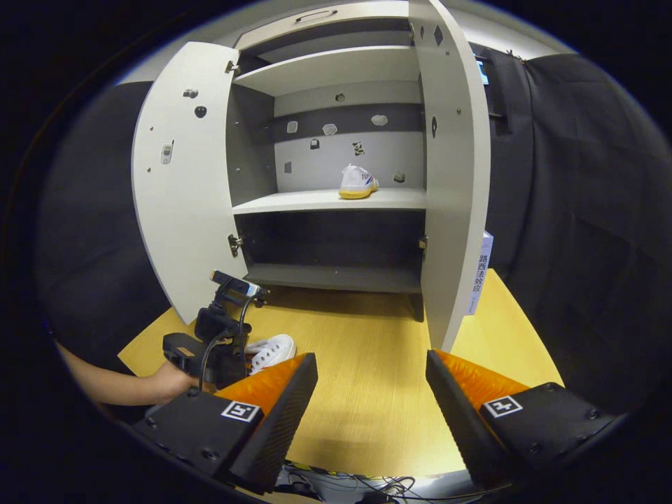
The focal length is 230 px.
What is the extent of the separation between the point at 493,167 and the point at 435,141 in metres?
0.708

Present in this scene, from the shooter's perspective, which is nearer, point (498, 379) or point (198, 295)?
point (498, 379)

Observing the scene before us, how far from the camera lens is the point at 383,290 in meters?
0.487

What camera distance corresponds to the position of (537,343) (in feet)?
1.118

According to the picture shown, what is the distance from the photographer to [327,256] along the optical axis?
66.6cm

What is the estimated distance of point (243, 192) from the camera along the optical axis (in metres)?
0.578

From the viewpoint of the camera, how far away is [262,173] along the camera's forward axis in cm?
65.9

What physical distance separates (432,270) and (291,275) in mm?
360

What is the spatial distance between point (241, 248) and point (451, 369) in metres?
0.585

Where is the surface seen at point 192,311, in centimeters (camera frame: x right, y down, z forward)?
(-32.0, 14.1, 39.7)

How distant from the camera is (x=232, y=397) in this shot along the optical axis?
8.0 centimetres

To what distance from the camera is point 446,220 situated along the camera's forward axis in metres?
0.251

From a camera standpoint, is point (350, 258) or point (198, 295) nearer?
point (198, 295)

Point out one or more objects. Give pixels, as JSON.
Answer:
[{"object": "book", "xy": [479, 273]}]

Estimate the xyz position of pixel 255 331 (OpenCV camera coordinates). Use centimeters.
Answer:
(-22.3, 23.8, 54.3)

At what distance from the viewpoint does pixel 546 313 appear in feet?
2.095

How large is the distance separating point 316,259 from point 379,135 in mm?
474

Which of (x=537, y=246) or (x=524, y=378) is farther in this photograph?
(x=537, y=246)
